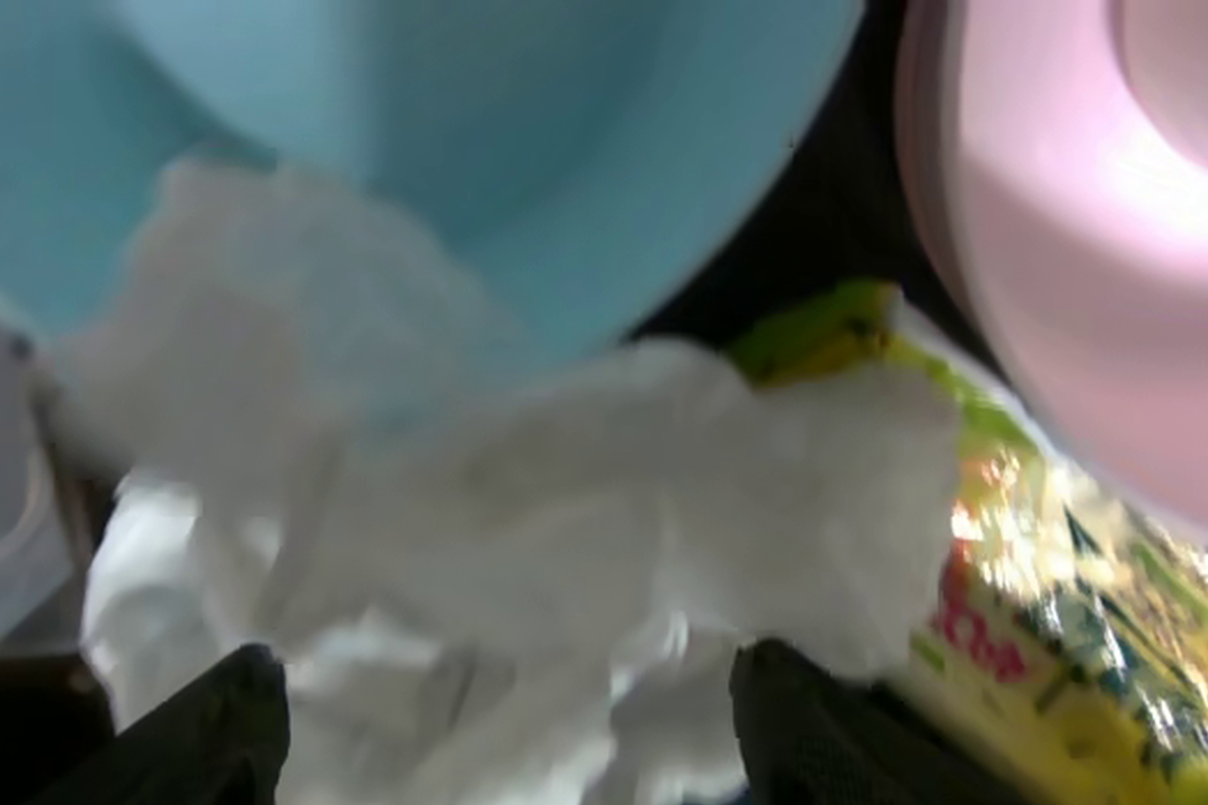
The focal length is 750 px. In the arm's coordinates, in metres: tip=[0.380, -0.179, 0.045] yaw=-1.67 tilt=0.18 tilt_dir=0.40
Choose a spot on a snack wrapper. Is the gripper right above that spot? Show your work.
Snack wrapper: pixel (1052, 623)
Where the gripper would land: (519, 538)
Gap right in the image ≈ 0.093 m
Gap up in the image ≈ -0.010 m
Image right, in the arm's axes = (cos(yaw), sin(yaw)) = (cos(-1.67), sin(-1.67)) = (-0.099, -0.995)
Image up, in the arm's axes = (-sin(yaw), cos(yaw)) = (0.995, -0.099)
Move = gap right * image right + gap up * image up = 0.093 * (-0.099, -0.995) + (-0.010) * (0.995, -0.099) = (-0.019, -0.092) m
New position = tip + move = (0.380, -0.179) + (-0.019, -0.092) = (0.361, -0.271) m
Distance to move = sqrt((-0.019)^2 + (-0.092)^2) = 0.094 m
Lined up (within 0.02 m)? 0.094 >= 0.02, so no
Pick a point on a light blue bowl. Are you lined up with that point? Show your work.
Light blue bowl: pixel (450, 139)
Where the gripper would land: (519, 538)
Gap right in the image ≈ -0.013 m
Gap up in the image ≈ 0.068 m
Image right, in the arm's axes = (cos(yaw), sin(yaw)) = (cos(-1.67), sin(-1.67)) = (-0.099, -0.995)
Image up, in the arm's axes = (-sin(yaw), cos(yaw)) = (0.995, -0.099)
Move = gap right * image right + gap up * image up = -0.013 * (-0.099, -0.995) + 0.068 * (0.995, -0.099) = (0.069, 0.006) m
New position = tip + move = (0.380, -0.179) + (0.069, 0.006) = (0.449, -0.173) m
Distance to move = sqrt(0.069^2 + 0.006^2) = 0.069 m
Lined up (within 0.02 m)? 0.069 >= 0.02, so no
